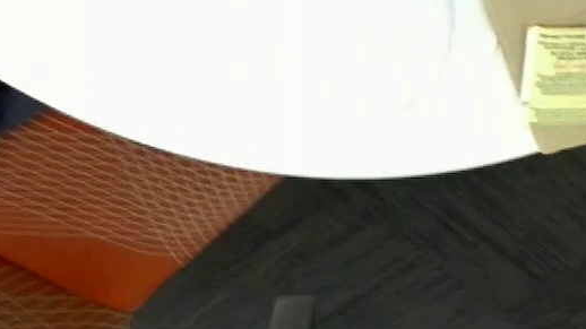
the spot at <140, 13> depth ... 46.8 cm
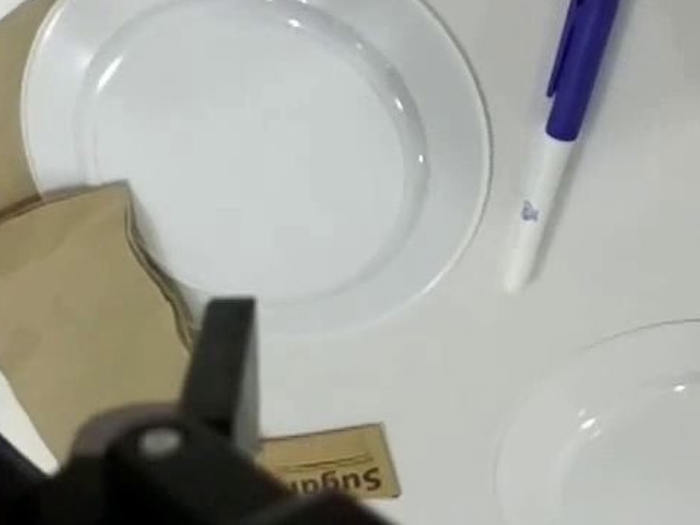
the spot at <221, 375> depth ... 13.2 cm
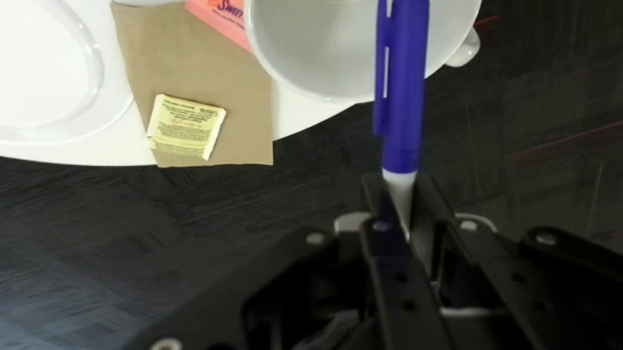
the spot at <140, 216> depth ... 178.1 cm
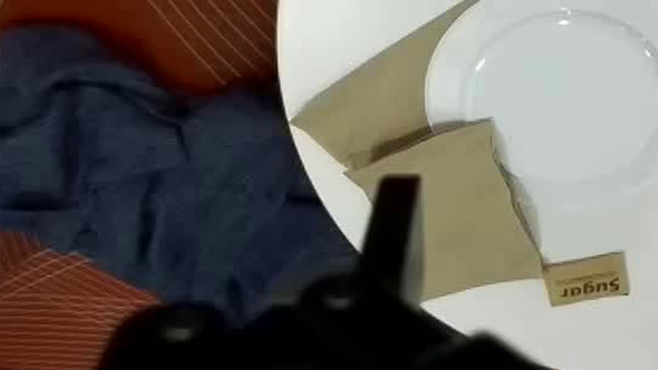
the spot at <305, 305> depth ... 11.7 cm
